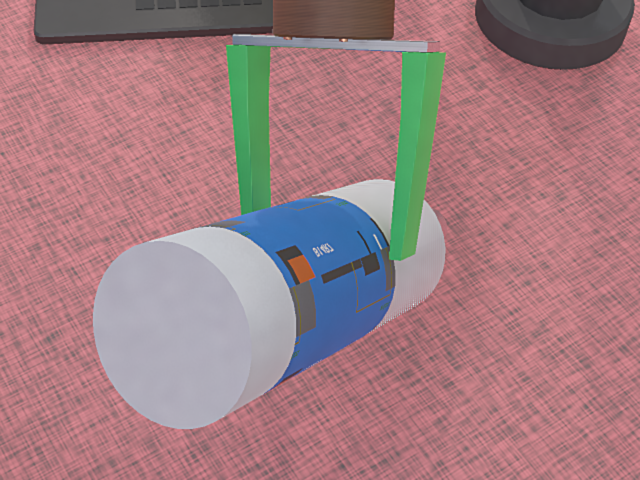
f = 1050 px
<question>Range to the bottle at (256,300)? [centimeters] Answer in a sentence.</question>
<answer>The bottle at (256,300) has a depth from the camera of 46.6 cm.</answer>
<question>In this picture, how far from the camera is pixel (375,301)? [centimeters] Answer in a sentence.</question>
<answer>Pixel (375,301) lies at roughly 57.3 cm from the camera.</answer>
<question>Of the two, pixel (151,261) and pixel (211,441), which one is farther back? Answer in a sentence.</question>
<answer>Between pixel (151,261) and pixel (211,441), the object deeper in the scene is pixel (211,441).</answer>
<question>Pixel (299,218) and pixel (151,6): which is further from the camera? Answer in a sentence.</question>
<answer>Between pixel (299,218) and pixel (151,6), the greater distance from the camera belongs to pixel (151,6).</answer>
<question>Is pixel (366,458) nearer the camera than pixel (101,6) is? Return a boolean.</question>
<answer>True</answer>
